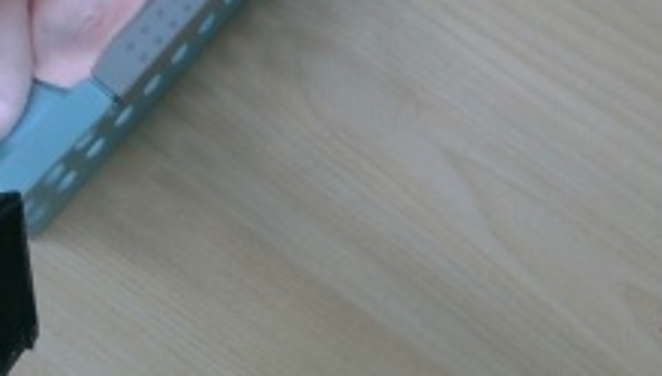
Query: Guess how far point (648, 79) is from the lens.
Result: It's 27.0 centimetres away.
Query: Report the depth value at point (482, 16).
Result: 26.7 centimetres.
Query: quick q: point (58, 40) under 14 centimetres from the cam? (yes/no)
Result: No
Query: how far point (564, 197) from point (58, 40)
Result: About 20.1 centimetres apart.
